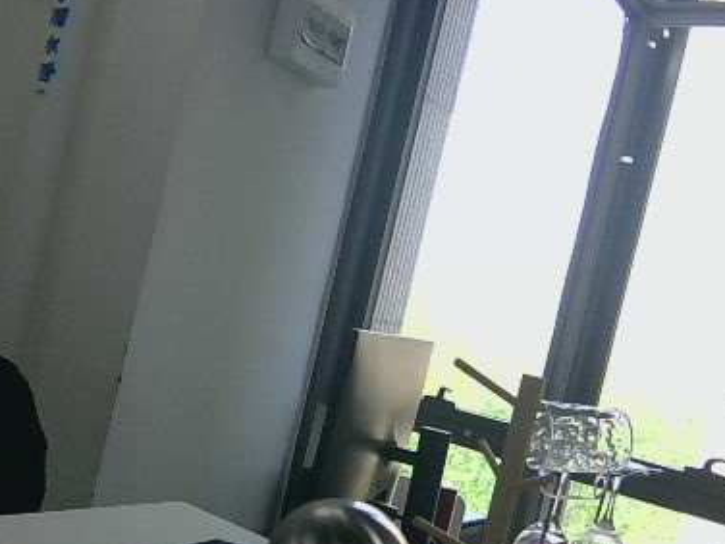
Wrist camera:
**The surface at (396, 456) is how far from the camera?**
approx. 123 cm

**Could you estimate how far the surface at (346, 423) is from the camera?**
approx. 101 cm

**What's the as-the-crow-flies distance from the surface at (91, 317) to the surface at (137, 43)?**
approx. 77 cm

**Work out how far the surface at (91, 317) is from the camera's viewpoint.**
approx. 243 cm

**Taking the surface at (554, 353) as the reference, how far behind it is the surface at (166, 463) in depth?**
approx. 116 cm

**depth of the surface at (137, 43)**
approx. 247 cm

